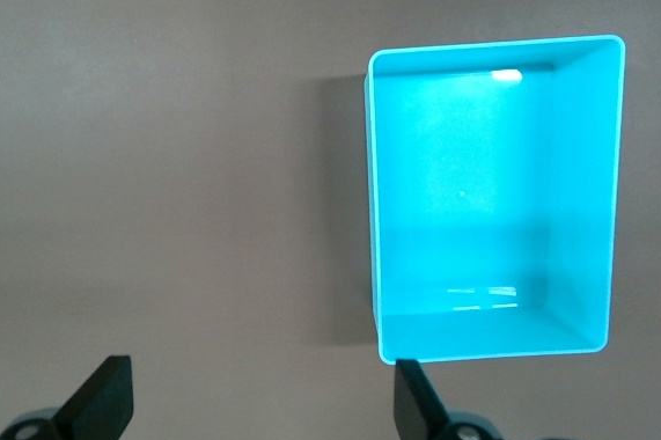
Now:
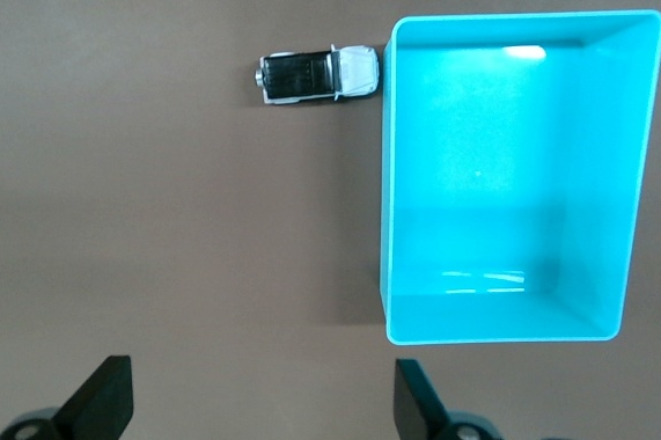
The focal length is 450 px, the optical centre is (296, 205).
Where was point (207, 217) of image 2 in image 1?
[202, 240]
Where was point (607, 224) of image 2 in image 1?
[587, 238]
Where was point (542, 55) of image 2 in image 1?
[519, 78]
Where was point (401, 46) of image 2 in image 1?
[379, 75]
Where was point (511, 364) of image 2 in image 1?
[504, 381]
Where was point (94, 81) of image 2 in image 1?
[92, 112]
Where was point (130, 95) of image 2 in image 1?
[126, 124]
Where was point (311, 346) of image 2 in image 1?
[306, 367]
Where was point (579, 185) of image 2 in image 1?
[560, 202]
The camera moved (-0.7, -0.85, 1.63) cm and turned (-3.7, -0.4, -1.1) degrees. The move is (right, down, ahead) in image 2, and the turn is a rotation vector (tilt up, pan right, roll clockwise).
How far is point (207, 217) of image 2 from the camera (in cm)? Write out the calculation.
In image 1: (202, 240)
Lens distortion: small
Corrected for the turn = (202, 240) rotated by (3.7, 0.4, 1.1) degrees = (205, 209)
Parallax in y = 209 - 217 = -8 px, too small to triangulate
Estimated depth: about 54.1 cm
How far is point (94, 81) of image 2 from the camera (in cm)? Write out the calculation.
In image 1: (92, 112)
Lens distortion: small
Corrected for the turn = (92, 112) rotated by (3.7, 0.4, 1.1) degrees = (95, 78)
Parallax in y = 78 - 81 = -3 px, too small to triangulate
Estimated depth: about 50.8 cm
